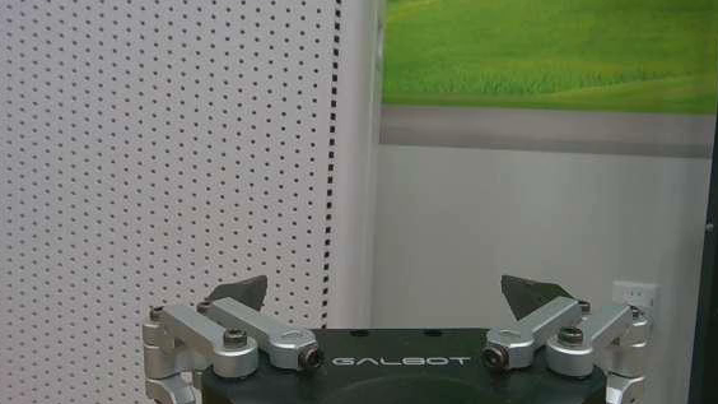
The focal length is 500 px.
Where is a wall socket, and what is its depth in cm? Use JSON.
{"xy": [635, 293], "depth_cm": 99.3}
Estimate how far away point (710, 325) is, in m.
0.851
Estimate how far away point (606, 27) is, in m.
0.972
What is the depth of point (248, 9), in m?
0.543
